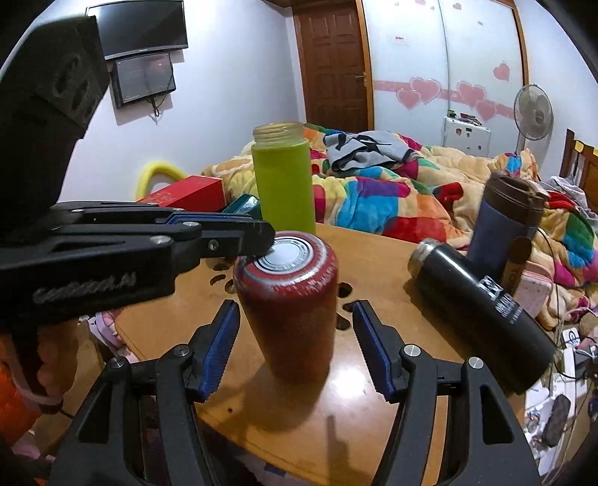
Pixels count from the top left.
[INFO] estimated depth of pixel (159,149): 1164mm
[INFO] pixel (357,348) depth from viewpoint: 205mm
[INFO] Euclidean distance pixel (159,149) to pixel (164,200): 926mm
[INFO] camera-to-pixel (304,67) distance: 2189mm
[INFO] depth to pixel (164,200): 542mm
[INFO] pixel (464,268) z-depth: 190mm
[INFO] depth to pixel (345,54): 1884mm
